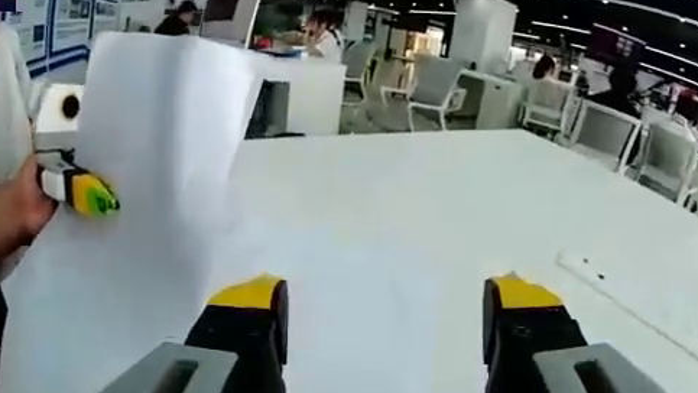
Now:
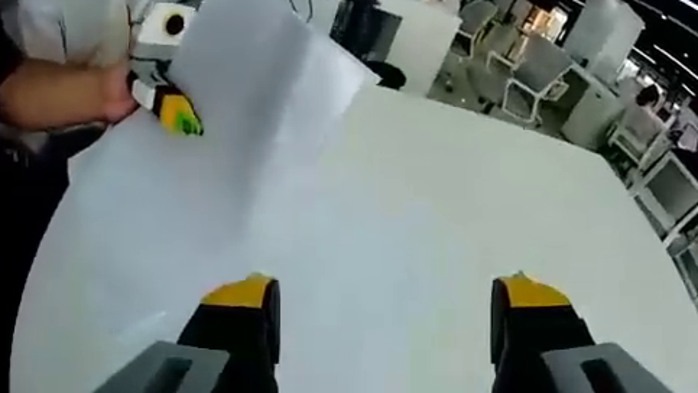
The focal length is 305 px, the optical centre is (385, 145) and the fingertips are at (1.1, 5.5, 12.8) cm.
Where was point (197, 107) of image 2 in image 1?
[108, 183]
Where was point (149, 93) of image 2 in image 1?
[58, 181]
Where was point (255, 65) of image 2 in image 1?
[151, 121]
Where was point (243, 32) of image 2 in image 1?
[133, 89]
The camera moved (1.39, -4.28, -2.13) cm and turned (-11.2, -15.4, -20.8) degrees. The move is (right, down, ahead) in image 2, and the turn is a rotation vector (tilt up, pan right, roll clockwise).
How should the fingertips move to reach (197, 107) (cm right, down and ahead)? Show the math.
In image 1: (108, 183)
Lens distortion: too large to triangulate
Estimated depth ≈ 22.7 cm
Right of the camera ≈ -16.3 cm
Down from the camera ≈ -3.3 cm
Offset = (right, down, depth) - fingertips = (-16.3, -3.3, 22.7) - (1.1, 5.5, 12.8) = (-17.4, -8.8, 9.9) cm
Between the fingers? no
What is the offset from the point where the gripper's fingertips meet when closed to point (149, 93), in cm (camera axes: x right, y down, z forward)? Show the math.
In image 1: (58, 181)
Lens distortion: too large to triangulate
Estimated depth ≈ 20.7 cm
Right of the camera ≈ -20.8 cm
Down from the camera ≈ -4.6 cm
Offset = (right, down, depth) - fingertips = (-20.8, -4.6, 20.7) - (1.1, 5.5, 12.8) = (-21.9, -10.1, 7.9) cm
Between the fingers? no
